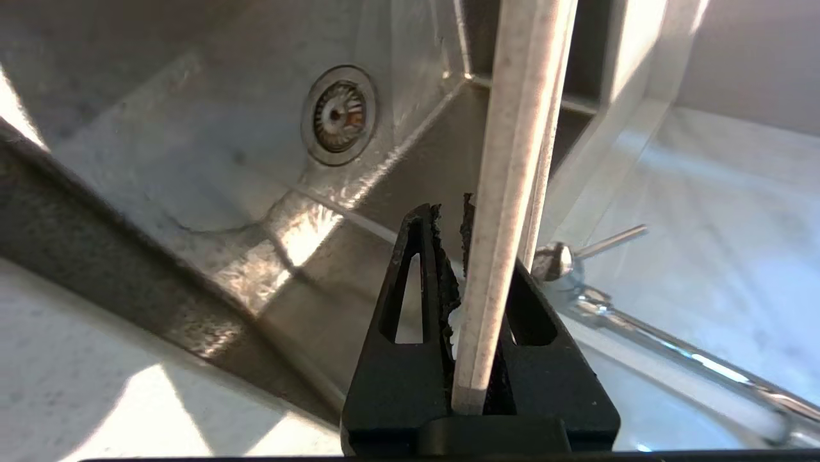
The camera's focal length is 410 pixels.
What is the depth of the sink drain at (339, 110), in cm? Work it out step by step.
Real size: about 11.2 cm
Edges: (332, 165), (345, 66)
Size in pixels = sqrt((345 - 332)^2 + (165 - 66)^2) = 100 px
Distance from the camera = focal length * real size / size in pixels = 410 * 11.2 / 100 = 45.9 cm
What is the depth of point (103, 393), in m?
0.151
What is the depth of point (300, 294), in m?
0.493
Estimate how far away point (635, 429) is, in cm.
42.8
